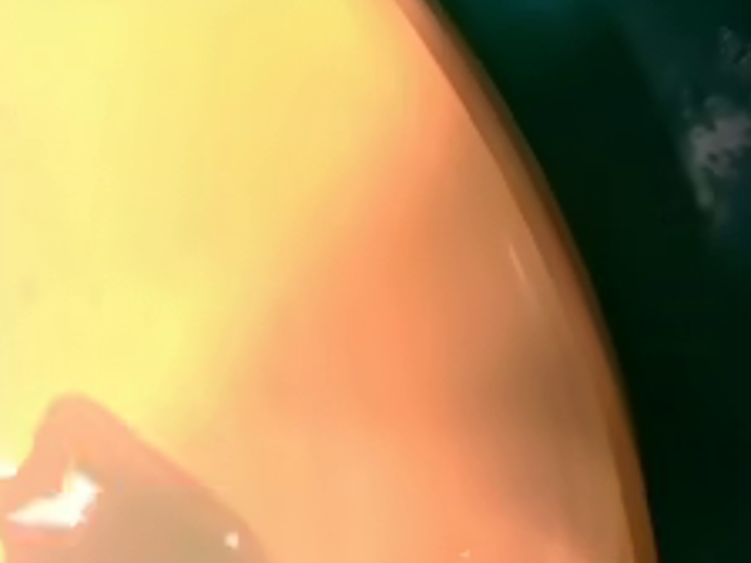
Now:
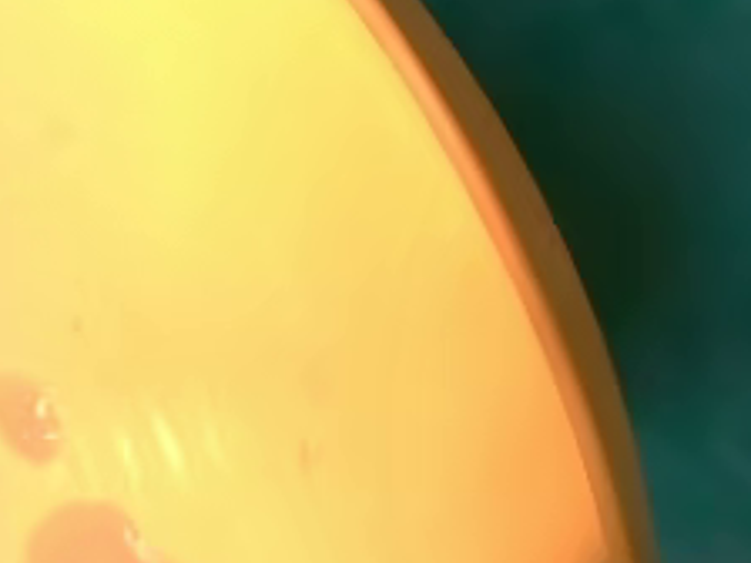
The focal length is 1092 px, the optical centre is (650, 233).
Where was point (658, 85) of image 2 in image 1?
out of view
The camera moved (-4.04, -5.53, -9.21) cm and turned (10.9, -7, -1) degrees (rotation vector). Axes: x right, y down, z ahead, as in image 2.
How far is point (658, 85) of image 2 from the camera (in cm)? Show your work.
Same point in image 1: out of view, so can't triangulate
Depth ≈ 20.0 cm
